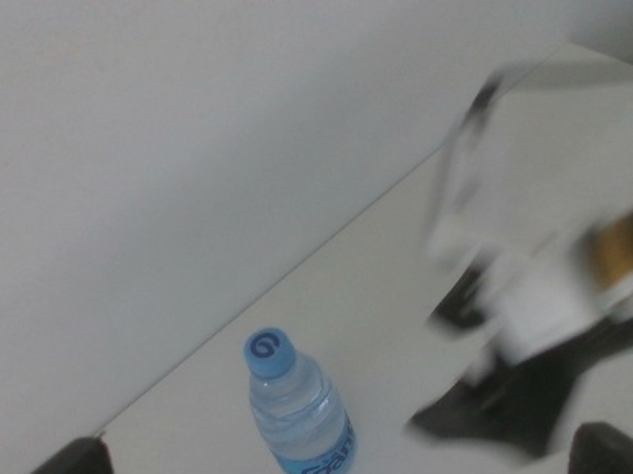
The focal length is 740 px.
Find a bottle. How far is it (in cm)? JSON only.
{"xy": [302, 409], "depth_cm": 51.6}
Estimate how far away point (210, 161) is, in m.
0.610
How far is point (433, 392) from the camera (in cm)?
63.3
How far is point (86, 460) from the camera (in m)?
0.106
